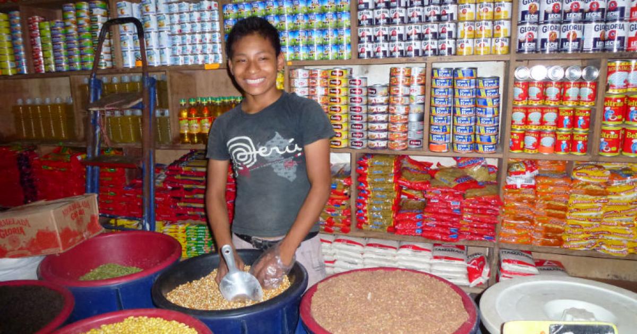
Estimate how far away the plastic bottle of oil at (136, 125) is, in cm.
271.9
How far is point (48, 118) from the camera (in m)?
2.971
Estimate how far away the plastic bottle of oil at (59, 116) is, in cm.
294.1
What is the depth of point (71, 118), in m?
2.926
